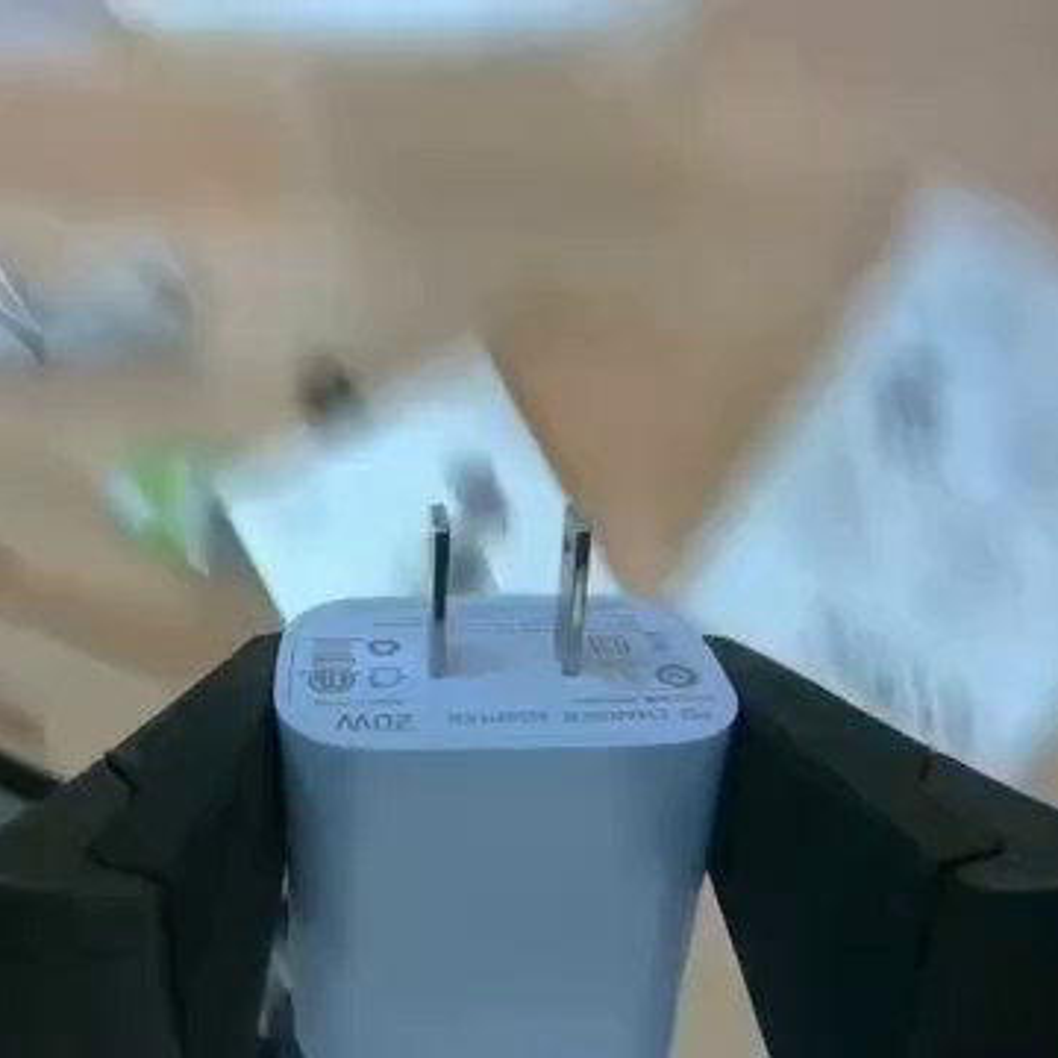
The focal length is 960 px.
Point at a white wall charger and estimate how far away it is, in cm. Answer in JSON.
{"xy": [509, 724], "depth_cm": 8.0}
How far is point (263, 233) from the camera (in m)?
0.30
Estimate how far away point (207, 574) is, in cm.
34.5
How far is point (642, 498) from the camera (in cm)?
26.5
